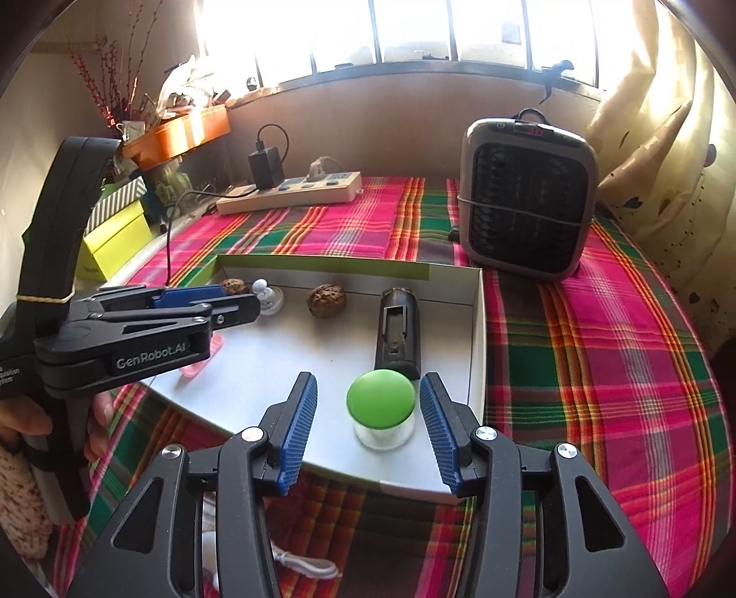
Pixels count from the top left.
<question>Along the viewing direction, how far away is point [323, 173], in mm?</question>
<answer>Maybe 412 mm.</answer>
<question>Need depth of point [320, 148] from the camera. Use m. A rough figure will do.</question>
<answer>The depth is 0.51 m.</answer>
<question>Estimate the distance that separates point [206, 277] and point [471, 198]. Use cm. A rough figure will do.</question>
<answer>My estimate is 24 cm.</answer>
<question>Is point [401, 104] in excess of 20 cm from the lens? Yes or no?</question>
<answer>yes</answer>
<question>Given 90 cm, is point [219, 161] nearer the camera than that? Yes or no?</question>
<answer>yes</answer>
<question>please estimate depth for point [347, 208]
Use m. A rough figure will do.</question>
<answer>Roughly 0.37 m from the viewpoint.</answer>
